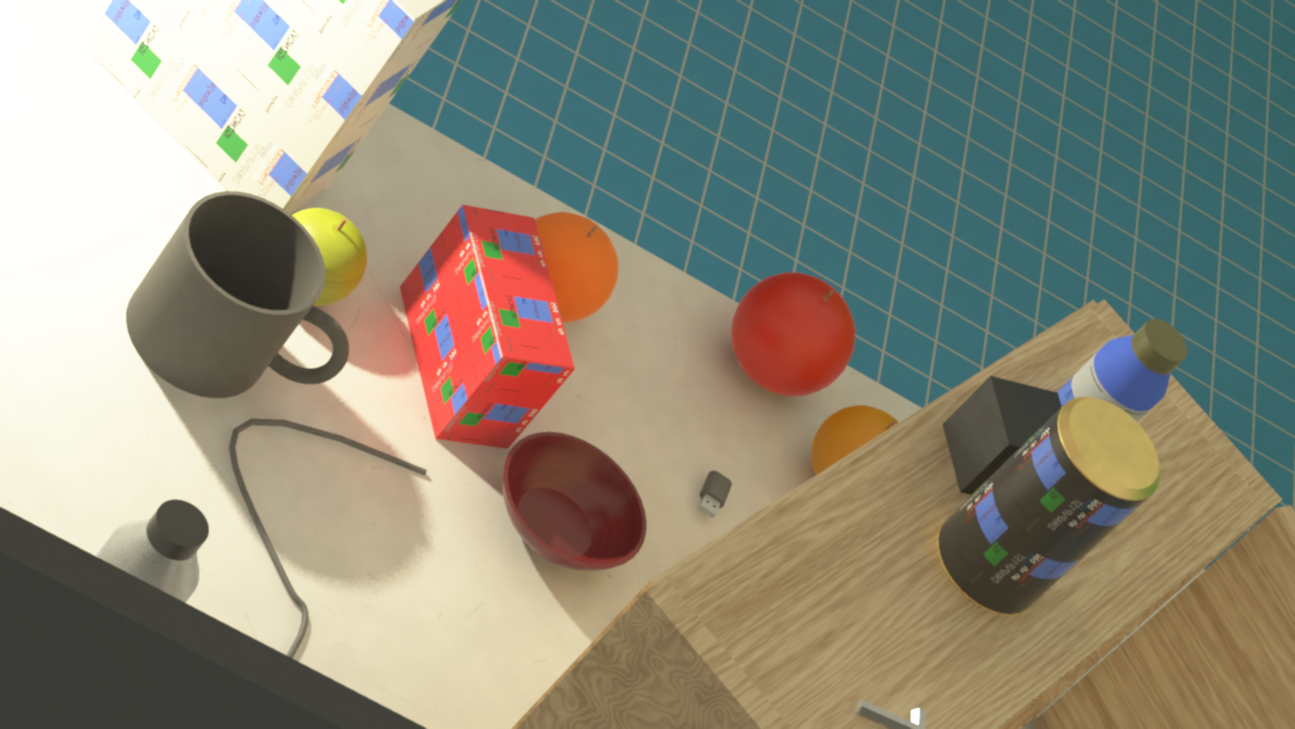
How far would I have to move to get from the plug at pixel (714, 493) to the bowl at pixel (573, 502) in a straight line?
approx. 0.11m
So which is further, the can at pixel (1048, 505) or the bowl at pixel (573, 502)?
the bowl
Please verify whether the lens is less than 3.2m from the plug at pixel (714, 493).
yes
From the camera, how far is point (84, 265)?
approx. 1.92m
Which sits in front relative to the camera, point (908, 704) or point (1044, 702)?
point (908, 704)
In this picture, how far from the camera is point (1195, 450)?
approx. 1.94m
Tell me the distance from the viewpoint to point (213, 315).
approx. 1.86m
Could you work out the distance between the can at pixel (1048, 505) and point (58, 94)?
approx. 0.70m
